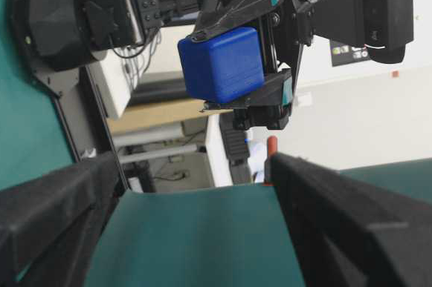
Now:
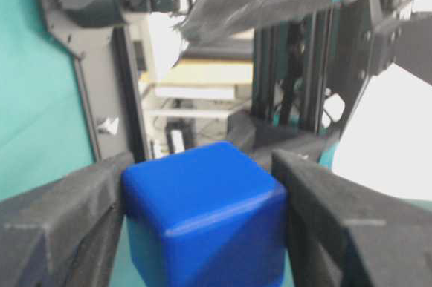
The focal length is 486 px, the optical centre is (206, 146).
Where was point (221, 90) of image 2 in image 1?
[168, 130]
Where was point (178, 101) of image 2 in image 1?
[129, 149]
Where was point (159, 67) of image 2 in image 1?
[117, 105]
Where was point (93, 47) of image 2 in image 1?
[67, 87]
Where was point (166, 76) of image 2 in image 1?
[115, 126]
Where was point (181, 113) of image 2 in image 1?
[134, 158]
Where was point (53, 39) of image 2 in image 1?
[36, 82]
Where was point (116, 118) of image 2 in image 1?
[93, 148]
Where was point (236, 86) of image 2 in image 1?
[182, 124]
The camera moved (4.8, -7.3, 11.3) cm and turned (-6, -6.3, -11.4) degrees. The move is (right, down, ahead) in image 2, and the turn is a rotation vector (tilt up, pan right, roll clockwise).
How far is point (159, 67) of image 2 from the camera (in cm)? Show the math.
Match in image 1: (117, 105)
Lens distortion: small
With the camera's turn undone = (117, 105) rotated by (6, 6.3, 11.4) degrees = (185, 43)
Parallax in x = 185 - 159 = 26 px
Pixels from centre = 185 - 206 = -21 px
Depth = (focal length * move right - pixels from centre * move ahead) / parallax = (486 * 4.8 - (-21) * 11.3) / 26 = (2332.8 - (-237.3)) / 26 = 2570.1 / 26 = 98.8 cm
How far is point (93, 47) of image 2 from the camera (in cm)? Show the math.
Match in image 1: (67, 87)
Lens distortion: small
With the camera's turn undone = (67, 87) rotated by (6, 6.3, 11.4) degrees = (140, 16)
Parallax in x = 140 - 93 = 47 px
Pixels from centre = 140 - 206 = -66 px
Depth = (focal length * move right - pixels from centre * move ahead) / parallax = (486 * 4.8 - (-66) * 11.3) / 47 = (2332.8 - (-745.8)) / 47 = 3078.6 / 47 = 65.5 cm
